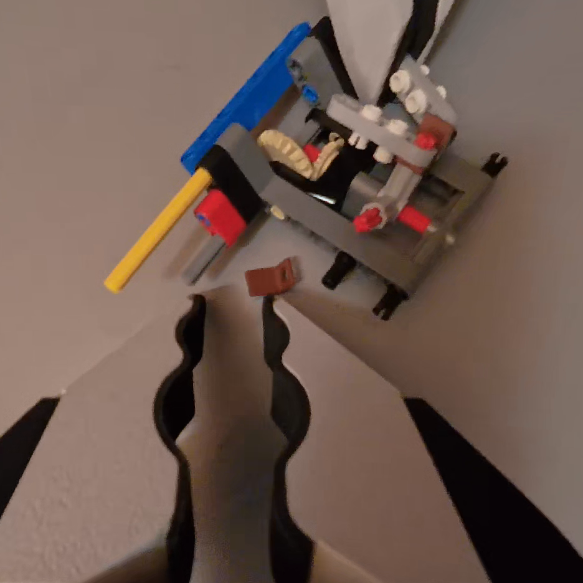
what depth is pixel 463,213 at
14.5 centimeters, roughly.

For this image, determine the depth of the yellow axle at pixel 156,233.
Approximately 13.3 centimeters.

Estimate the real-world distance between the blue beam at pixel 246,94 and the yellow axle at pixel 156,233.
That's roughly 4.7 centimeters.

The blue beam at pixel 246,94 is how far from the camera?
I'd estimate 14.7 centimeters.

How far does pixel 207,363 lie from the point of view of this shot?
Maybe 15.2 centimeters.

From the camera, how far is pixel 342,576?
Pixel 342,576 sits about 6.3 centimeters away.

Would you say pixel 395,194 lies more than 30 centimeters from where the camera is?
no

